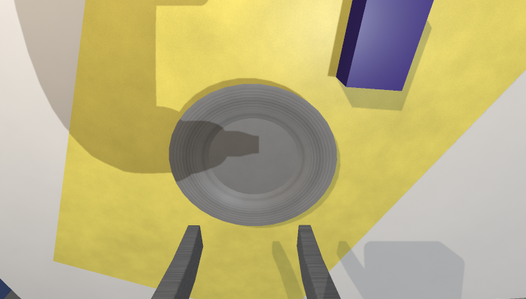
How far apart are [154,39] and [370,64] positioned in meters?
0.151

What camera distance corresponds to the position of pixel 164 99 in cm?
20.4

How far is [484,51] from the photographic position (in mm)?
187

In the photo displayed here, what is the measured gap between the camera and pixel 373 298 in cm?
34.7

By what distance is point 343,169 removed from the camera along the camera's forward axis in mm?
239

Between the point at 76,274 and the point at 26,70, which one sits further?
the point at 76,274

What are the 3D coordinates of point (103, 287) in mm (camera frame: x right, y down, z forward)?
(-210, 181, 334)

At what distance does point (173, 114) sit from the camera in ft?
0.690

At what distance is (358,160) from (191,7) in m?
0.184

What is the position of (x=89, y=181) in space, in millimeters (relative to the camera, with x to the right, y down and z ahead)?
(-168, 31, 245)

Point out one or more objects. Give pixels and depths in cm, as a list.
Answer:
- plate (253, 155): 22.6 cm
- block (382, 36): 15.7 cm

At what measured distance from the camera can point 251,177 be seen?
0.238 m

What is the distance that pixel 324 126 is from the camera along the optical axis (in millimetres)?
201

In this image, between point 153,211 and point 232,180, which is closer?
point 232,180

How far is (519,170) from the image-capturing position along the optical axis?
0.243 metres

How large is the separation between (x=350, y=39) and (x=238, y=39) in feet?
0.253

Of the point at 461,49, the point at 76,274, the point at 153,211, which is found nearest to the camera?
the point at 461,49

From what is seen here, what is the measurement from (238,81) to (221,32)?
3.7cm
